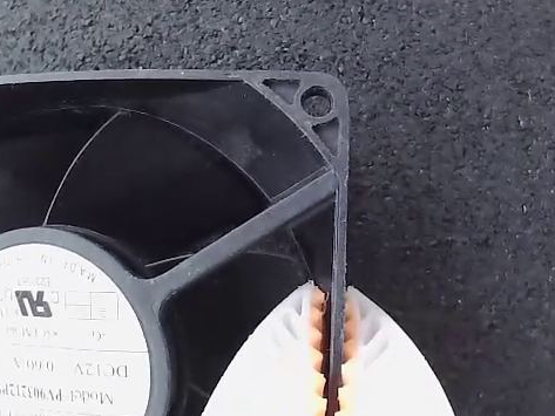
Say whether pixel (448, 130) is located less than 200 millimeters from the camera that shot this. Yes.
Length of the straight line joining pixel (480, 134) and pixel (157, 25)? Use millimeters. 75 millimeters.
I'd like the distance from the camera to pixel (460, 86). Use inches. 5.3 inches.
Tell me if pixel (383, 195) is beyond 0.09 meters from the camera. Yes.
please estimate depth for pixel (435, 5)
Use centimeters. 13.7 centimeters.
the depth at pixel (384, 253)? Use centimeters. 12.9 centimeters.
